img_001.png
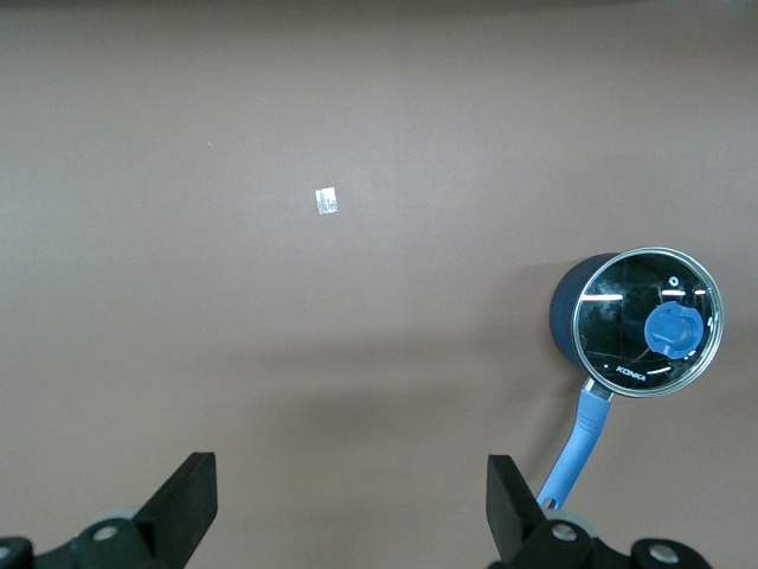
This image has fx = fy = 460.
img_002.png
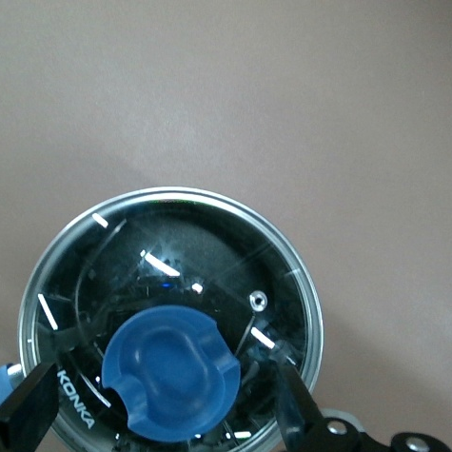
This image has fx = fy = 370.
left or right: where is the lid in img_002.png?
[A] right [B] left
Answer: [B]
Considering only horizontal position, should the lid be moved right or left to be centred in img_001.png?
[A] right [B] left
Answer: [B]
